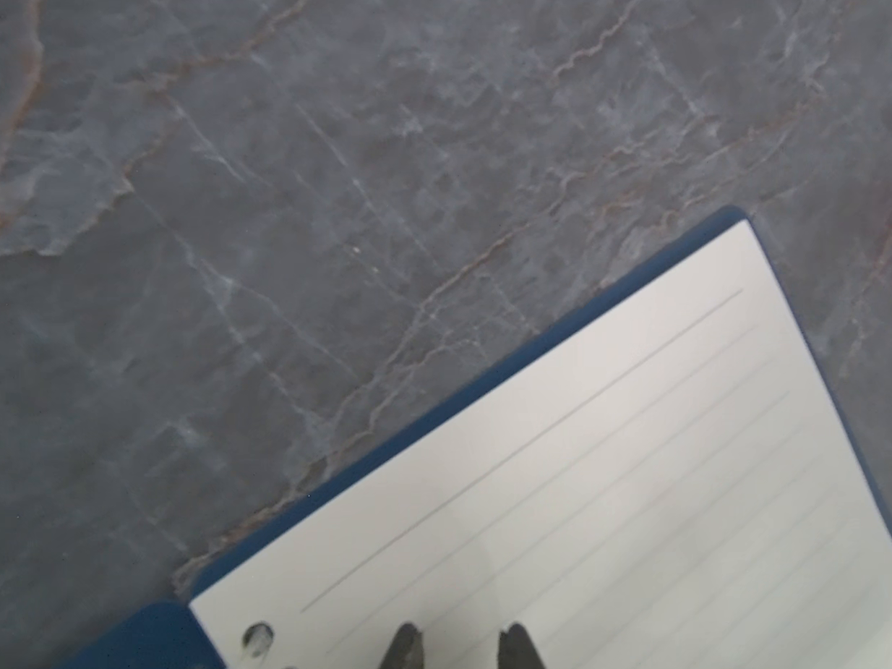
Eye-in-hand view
fingertips to the lined page at pixel [643, 507] ... 50 mm.
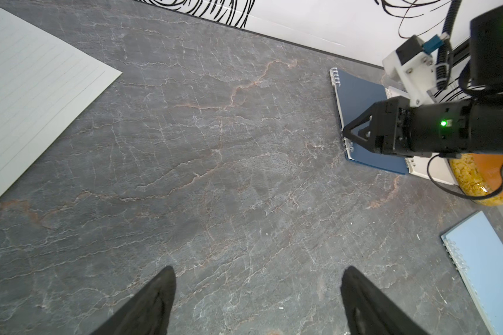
fingertips to the navy notebook at pixel [357, 93] ... 430 mm.
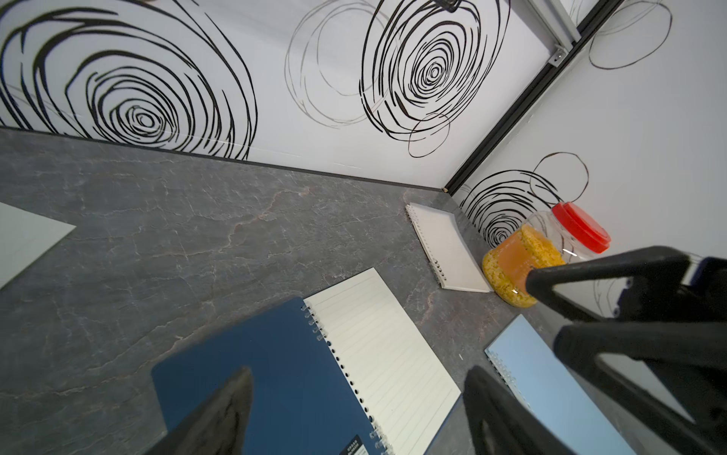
fingertips to the lined page at pixel [402, 384] ... 264 mm.
